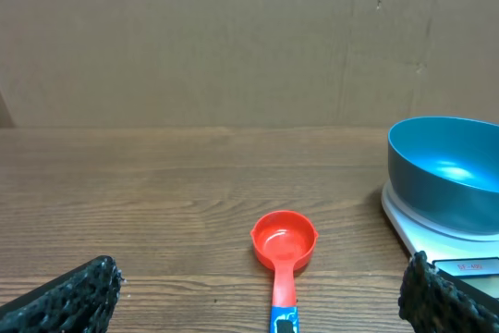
- The scoop seen at (284,234) sits on which side of the fingers, left or right? Reply in plain English.
- Pretty sure it's right.
- How far does the hand have to reach forward to get level with the light-blue bowl seen at (474,171)? I need it in m. Roughly is fine. Reply in plain English.
- Still 0.26 m.
- gripper pushed 0.081 m where it points... still short of the scoop seen at (284,234)?
- Yep.
- Should you shift left or right to be lined up with the light-blue bowl seen at (474,171)? Reply in plain English.
- The light-blue bowl seen at (474,171)? right.
